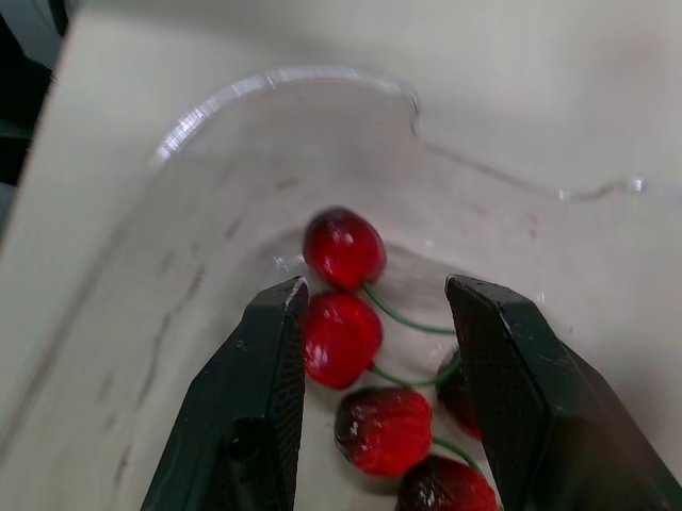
I want the one farther from the camera, point (107, 62) or point (288, 287). -> point (107, 62)
I want the one farther from the camera, point (329, 429) or point (263, 294). -> point (329, 429)
I want the one farther from the camera, point (345, 378) or point (509, 372). -> point (345, 378)
